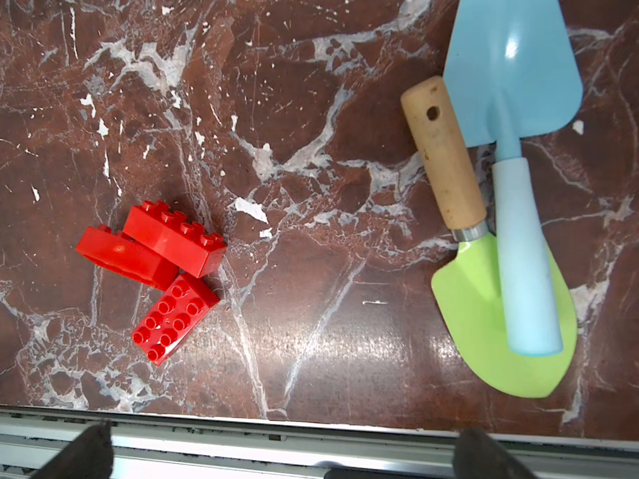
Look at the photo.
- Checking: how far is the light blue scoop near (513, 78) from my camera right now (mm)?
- 196 mm
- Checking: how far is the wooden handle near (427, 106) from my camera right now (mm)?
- 184 mm
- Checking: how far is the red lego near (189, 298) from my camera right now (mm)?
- 250 mm
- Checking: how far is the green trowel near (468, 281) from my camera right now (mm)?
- 215 mm
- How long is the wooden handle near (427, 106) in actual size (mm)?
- 80 mm
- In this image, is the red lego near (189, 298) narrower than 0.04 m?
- yes
